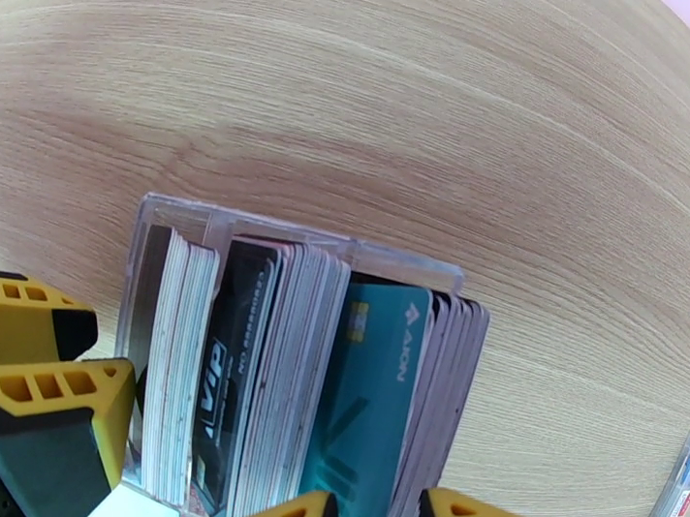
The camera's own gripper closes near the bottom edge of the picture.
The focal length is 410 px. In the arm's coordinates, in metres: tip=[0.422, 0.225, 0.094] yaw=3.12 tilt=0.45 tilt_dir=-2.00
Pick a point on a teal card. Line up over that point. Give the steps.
Teal card: pixel (371, 388)
Spot straight below the gripper: (379, 499)
Error right in the image ≈ -0.001 m
Error up in the image ≈ 0.027 m
Image right, in the arm's axes = (cos(yaw), sin(yaw)) = (cos(3.12), sin(3.12)) = (-1.000, 0.022)
Image up, in the arm's axes = (-sin(yaw), cos(yaw)) = (-0.022, -1.000)
Move = error right · image right + error up · image up = -0.001 · (-1.000, 0.022) + 0.027 · (-0.022, -1.000) = (0.000, -0.027) m
Target = tip + move = (0.422, 0.225) + (0.000, -0.027) = (0.422, 0.198) m
Length of the move = √(0.000² + (-0.027)²) = 0.027 m
Already lined up (within 0.02 m)? 0.027 ≥ 0.02, so no
